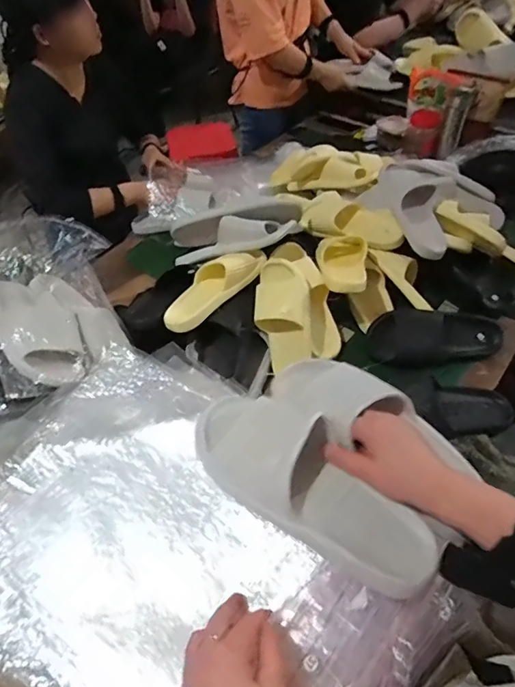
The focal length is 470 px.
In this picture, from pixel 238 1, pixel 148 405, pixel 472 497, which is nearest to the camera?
pixel 472 497

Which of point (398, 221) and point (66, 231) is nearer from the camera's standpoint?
point (66, 231)

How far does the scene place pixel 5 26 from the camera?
3.781 ft

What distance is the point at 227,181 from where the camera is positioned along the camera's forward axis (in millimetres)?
1429

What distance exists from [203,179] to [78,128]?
362mm

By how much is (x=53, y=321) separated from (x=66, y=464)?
0.349 m

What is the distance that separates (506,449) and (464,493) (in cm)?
150.6

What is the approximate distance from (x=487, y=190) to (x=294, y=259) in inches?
27.63

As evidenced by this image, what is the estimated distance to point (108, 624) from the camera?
455 mm

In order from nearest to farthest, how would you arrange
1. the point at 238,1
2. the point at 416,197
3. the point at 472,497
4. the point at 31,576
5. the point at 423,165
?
the point at 472,497 → the point at 31,576 → the point at 416,197 → the point at 423,165 → the point at 238,1

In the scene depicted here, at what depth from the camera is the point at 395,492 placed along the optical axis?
0.461 meters

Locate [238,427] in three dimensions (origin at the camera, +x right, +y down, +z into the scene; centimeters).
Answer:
(-2.2, 9.8, 54.4)

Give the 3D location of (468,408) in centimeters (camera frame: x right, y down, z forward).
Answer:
(40.3, 12.3, 89.2)

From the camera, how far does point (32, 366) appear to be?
73.8cm

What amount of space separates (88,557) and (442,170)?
51.17 inches

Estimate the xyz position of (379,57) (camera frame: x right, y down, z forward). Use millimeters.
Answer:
(470, -1104, 1798)

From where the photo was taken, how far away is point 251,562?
0.491 meters

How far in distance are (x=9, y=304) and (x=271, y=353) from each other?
19.85 inches

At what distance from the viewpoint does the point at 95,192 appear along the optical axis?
49.81 inches

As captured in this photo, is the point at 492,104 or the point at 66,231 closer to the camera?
the point at 66,231

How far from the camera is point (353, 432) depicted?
49.2 centimetres

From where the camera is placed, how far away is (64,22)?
1.101 meters

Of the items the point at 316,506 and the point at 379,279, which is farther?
the point at 379,279
